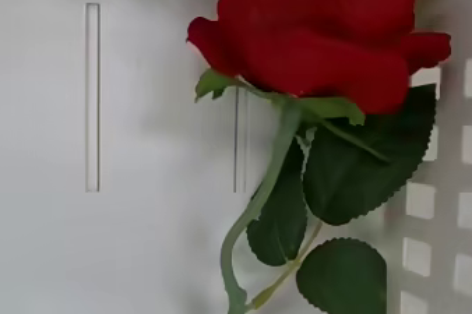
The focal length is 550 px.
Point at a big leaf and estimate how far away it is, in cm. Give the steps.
Pixel: (338, 182)
Opposite edges: (303, 187), (431, 134)
Apparent size = sqrt((431 - 303)^2 + (187 - 134)^2) = 139 px
Real size: about 5.8 cm
Distance from the camera = focal length * real size / apparent size = 550 * 5.8 / 139 = 22.9 cm
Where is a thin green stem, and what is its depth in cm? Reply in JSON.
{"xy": [289, 123], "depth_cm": 23.5}
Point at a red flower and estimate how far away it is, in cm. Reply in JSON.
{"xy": [310, 2], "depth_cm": 19.2}
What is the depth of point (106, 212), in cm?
22.5
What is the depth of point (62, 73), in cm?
21.4
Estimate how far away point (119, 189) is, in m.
0.225
